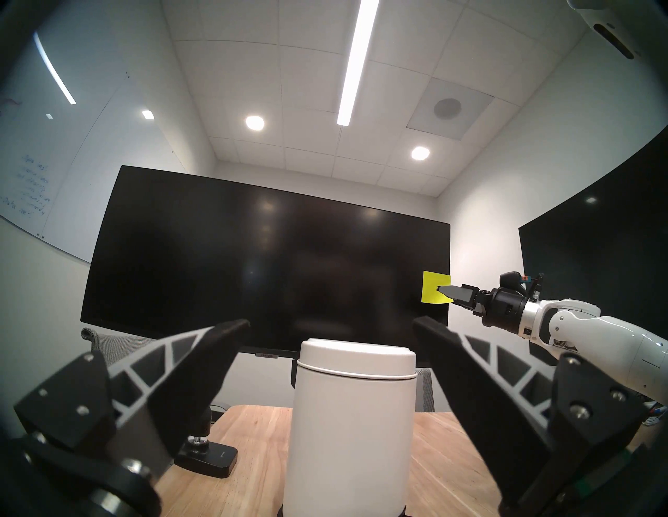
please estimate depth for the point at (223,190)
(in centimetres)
55 centimetres
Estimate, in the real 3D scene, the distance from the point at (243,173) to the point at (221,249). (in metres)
3.16 metres
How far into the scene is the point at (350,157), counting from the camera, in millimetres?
2976 millimetres
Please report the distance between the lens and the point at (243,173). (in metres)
3.32 metres
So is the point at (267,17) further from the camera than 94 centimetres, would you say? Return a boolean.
true
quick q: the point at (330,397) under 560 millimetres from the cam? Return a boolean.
true
